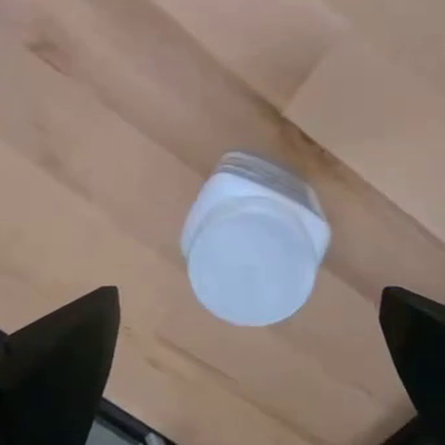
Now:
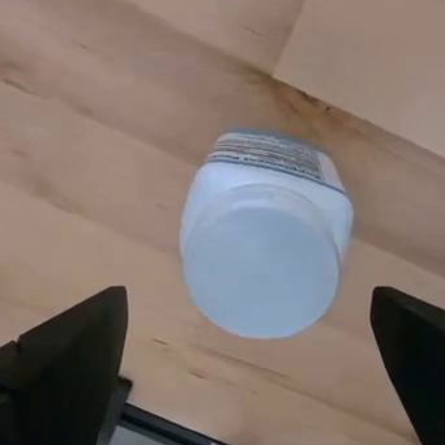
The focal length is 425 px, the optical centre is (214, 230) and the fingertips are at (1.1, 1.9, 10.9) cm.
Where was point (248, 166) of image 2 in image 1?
[255, 182]
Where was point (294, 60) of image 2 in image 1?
[304, 104]
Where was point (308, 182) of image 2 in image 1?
[301, 206]
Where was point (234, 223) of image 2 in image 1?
[242, 223]
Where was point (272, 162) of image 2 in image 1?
[273, 183]
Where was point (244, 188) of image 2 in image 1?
[252, 198]
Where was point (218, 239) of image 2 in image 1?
[226, 233]
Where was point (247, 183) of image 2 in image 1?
[254, 194]
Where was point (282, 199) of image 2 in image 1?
[283, 211]
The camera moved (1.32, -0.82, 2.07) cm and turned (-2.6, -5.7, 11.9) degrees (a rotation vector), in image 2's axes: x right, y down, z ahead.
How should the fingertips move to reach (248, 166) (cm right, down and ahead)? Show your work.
In image 1: (255, 182)
Lens distortion: small
Corrected for the turn = (255, 182) rotated by (2.6, 5.7, -11.9) degrees = (285, 150)
Disparity in x = 285 - 248 = 37 px
Pixels from centre = 285 - 214 = 71 px
Depth = (focal length × move right - pixels from centre × move ahead) / disparity = (425 × 1.32 - 71 × 2.07) / 37 = (561 - 146.97) / 37 = 414.03 / 37 = 11.2 cm
Right of the camera = (x - centre x) × depth / focal length = (248 - 214) × 11.2 / 425 = 0.9 cm
Down from the camera = (y - centre y) × depth / focal length = (166 - 230) × 11.2 / 425 = -1.7 cm
From the fingertips = (right, down, depth) - fingertips = (0.9, -1.7, 11.2) - (1.1, 1.9, 10.9) = (-0.2, -3.6, 0.3) cm
If I closed now, would that point be between the fingertips? no
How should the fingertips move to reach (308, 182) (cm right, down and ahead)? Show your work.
In image 1: (301, 206)
Lens distortion: small
Corrected for the turn = (301, 206) rotated by (2.6, 5.7, -11.9) degrees = (337, 163)
Disparity in x = 337 - 308 = 29 px
Pixels from centre = 337 - 214 = 123 px
Depth = (focal length × move right - pixels from centre × move ahead) / disparity = (425 × 1.32 - 123 × 2.07) / 29 = (561 - 254.61) / 29 = 306.39 / 29 = 10.6 cm
Right of the camera = (x - centre x) × depth / focal length = (308 - 214) × 10.6 / 425 = 2.3 cm
Down from the camera = (y - centre y) × depth / focal length = (182 - 230) × 10.6 / 425 = -1.2 cm
From the fingertips = (right, down, depth) - fingertips = (2.3, -1.2, 10.6) - (1.1, 1.9, 10.9) = (1.2, -3.1, -0.3) cm
If I closed now, would that point be between the fingertips? no
